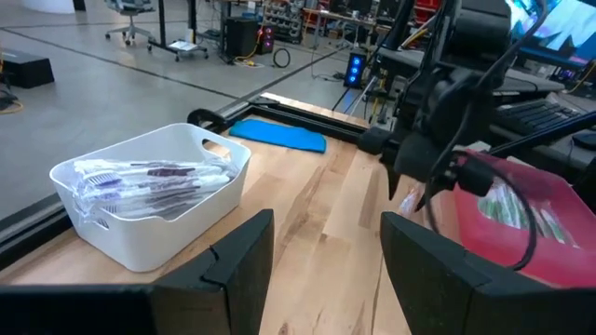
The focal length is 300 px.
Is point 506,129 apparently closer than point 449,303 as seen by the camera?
No

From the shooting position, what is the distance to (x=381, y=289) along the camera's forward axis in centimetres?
35.3

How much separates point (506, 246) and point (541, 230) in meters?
0.147

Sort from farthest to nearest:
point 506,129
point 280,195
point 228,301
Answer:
point 506,129 > point 280,195 > point 228,301

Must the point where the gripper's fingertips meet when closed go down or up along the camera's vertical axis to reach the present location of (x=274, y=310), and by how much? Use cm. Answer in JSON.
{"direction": "down", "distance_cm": 12.4}

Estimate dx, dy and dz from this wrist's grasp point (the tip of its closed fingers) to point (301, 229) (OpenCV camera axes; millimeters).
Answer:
(-9, 63, 309)

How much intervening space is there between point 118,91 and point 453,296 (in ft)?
11.191

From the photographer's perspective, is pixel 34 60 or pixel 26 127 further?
pixel 34 60

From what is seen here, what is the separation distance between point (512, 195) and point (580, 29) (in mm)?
763

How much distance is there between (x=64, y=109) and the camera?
7.909 feet

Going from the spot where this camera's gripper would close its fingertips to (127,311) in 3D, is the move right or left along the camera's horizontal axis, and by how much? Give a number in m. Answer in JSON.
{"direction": "left", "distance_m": 0.031}

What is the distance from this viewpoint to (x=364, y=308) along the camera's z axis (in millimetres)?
327

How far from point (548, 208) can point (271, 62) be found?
4607mm

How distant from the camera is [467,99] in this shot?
0.304 m

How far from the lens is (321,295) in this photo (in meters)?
0.333

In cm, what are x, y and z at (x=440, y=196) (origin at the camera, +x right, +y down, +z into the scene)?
(25.8, 4.9, 55.5)

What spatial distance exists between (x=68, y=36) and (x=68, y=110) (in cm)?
244.6

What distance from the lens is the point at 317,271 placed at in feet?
1.181

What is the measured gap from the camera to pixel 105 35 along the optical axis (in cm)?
434.3

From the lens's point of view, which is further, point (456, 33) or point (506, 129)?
point (506, 129)

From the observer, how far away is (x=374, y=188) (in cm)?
54.3

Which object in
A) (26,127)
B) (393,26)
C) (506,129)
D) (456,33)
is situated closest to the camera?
(456,33)

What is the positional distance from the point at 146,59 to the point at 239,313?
448.0 cm

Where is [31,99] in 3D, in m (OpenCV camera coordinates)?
(-2.214, -0.586, 2.452)

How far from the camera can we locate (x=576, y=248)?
0.378 m

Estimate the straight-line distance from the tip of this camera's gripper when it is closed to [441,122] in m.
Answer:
0.263

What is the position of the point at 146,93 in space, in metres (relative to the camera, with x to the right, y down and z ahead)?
(-1.508, -0.753, 2.938)
